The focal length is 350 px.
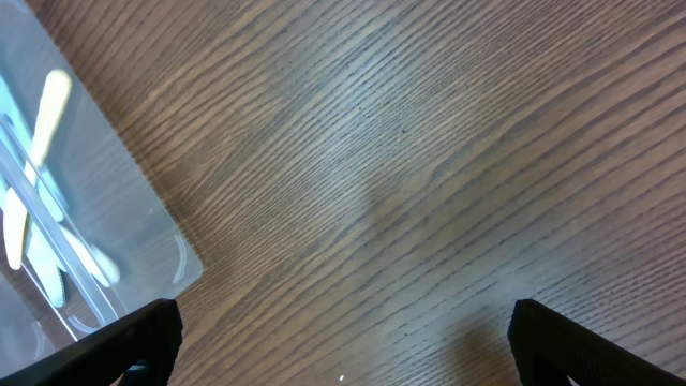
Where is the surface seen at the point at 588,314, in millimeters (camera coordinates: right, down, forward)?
(157, 77, 216)

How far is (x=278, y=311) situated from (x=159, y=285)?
0.11 metres

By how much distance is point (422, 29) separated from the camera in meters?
0.21

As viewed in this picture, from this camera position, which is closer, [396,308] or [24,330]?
[396,308]

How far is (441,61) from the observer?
0.705ft

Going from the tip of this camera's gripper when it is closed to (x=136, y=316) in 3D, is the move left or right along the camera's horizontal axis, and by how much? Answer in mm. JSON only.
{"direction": "left", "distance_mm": 46}

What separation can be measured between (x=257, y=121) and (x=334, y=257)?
4.38 inches

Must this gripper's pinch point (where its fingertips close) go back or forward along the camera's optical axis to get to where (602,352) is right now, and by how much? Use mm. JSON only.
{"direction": "back", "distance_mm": 31}

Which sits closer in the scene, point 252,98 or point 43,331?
point 252,98

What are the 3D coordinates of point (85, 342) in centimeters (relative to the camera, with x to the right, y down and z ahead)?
(-5.0, 3.0, 6.8)

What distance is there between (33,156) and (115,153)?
75 millimetres

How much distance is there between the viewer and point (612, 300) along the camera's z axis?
0.697 ft

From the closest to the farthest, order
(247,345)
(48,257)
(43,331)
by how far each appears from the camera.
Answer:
(247,345) → (48,257) → (43,331)

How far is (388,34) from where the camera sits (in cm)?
21.9

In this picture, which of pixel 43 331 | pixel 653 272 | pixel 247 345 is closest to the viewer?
pixel 653 272

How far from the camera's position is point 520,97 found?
0.682ft

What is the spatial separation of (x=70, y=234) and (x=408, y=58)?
310 millimetres

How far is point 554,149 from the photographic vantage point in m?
0.21

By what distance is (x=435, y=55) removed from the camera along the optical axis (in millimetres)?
215

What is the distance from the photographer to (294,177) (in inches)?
9.72

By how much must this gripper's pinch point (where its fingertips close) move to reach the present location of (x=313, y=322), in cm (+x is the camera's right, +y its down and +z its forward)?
(-2.0, 6.3, 16.5)

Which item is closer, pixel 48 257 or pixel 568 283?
pixel 568 283

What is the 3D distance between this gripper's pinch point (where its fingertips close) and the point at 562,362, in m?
0.05

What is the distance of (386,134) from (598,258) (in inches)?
5.95

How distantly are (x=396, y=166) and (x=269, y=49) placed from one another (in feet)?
0.39

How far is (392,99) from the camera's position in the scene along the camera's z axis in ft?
0.74

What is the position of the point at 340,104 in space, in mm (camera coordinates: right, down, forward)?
(0, -58, 232)
